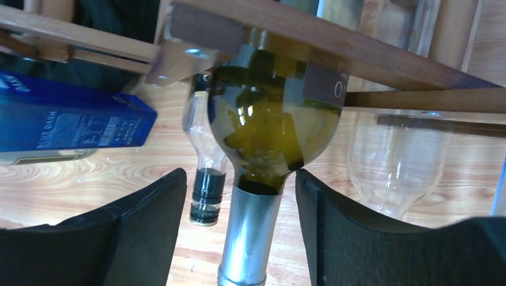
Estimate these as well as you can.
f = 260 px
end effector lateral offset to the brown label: right: 4 cm
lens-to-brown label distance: 12 cm
